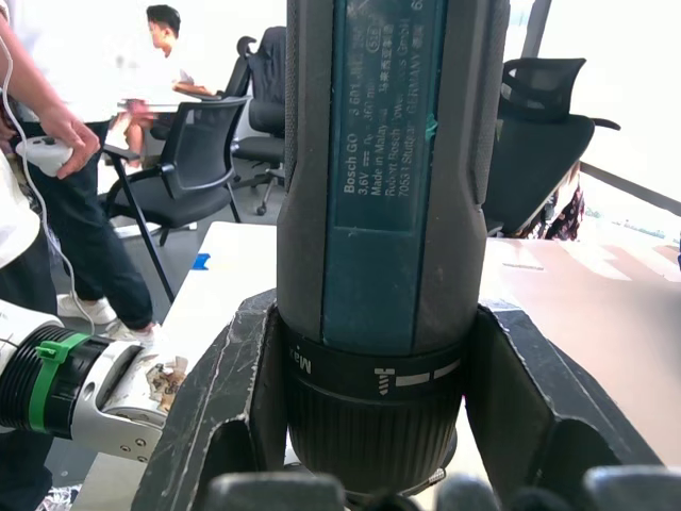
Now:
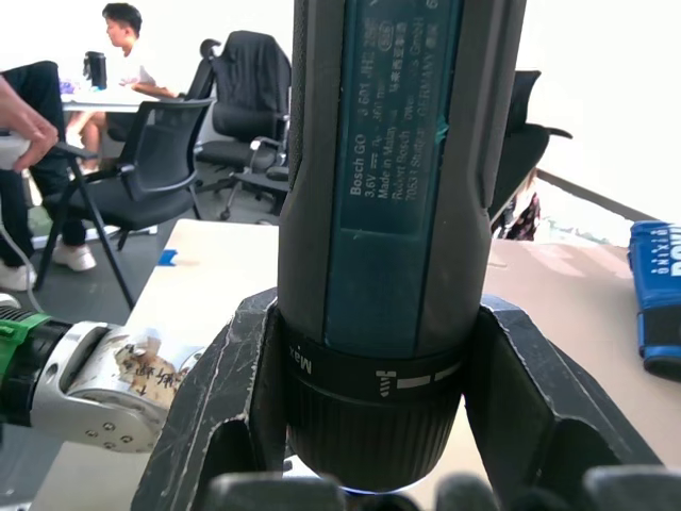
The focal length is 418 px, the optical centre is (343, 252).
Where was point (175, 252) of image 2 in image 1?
[208, 256]
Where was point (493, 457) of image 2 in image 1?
on the gripper
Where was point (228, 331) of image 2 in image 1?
on the gripper
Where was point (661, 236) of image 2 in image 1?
out of view
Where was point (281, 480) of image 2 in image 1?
on the gripper
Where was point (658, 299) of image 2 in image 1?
out of view
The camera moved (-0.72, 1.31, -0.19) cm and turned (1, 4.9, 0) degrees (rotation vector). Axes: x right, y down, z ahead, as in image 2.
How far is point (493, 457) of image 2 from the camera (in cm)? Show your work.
In image 1: it moves with the camera, so can't triangulate
Depth by eye ≈ 7.2 cm
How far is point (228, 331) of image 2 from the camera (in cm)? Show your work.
In image 1: it moves with the camera, so can't triangulate
Depth by eye ≈ 7.0 cm
